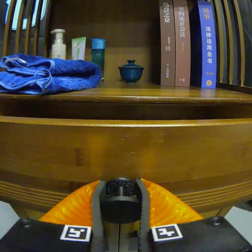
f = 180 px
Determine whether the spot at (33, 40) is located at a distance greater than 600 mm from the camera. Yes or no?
No
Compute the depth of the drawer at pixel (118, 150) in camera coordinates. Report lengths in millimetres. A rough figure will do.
140
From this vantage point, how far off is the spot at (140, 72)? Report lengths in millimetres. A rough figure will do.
449
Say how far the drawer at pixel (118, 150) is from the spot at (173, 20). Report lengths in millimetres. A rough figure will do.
394
